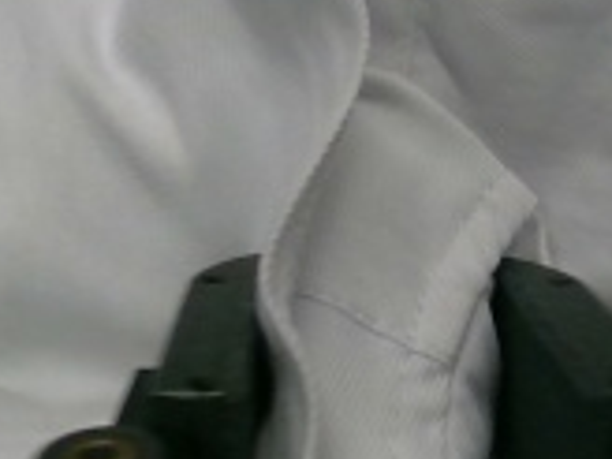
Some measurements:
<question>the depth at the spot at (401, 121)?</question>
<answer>Roughly 0.105m</answer>
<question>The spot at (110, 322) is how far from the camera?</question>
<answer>Roughly 0.122m</answer>
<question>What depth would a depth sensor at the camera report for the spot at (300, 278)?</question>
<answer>Roughly 0.097m</answer>
